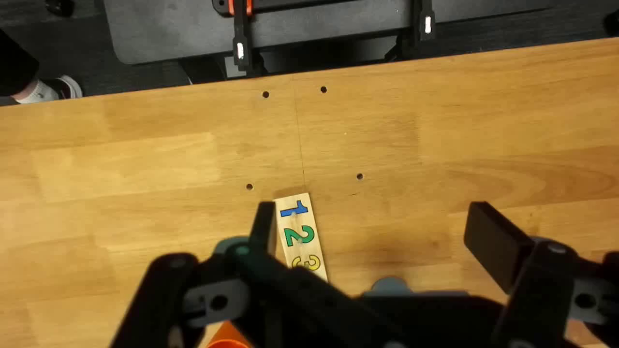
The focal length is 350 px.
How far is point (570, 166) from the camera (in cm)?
48.8
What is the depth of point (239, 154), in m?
0.51
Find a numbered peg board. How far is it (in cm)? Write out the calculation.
Pixel: (297, 231)
Edges: (281, 244), (318, 236)
Size in the image = √((318 − 281)² + (244 − 236)²) = 38 px
Physical size ≈ 5.5 cm
Distance = focal length × physical size / size in the image = 350 × 5.5 / 38 = 50.7 cm
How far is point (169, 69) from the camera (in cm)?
129.8
